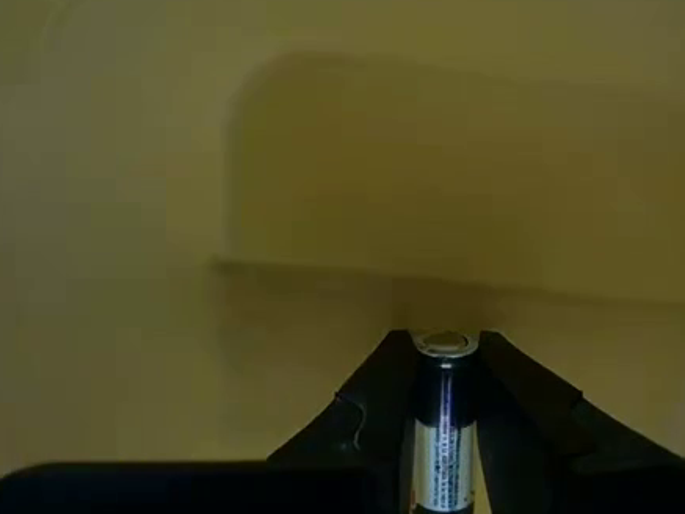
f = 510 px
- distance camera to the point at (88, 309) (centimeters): 11.0
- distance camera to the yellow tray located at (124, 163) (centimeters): 9.7
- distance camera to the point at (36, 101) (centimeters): 9.4
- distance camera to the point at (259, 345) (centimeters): 11.1
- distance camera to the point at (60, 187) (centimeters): 10.0
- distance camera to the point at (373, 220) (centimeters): 9.8
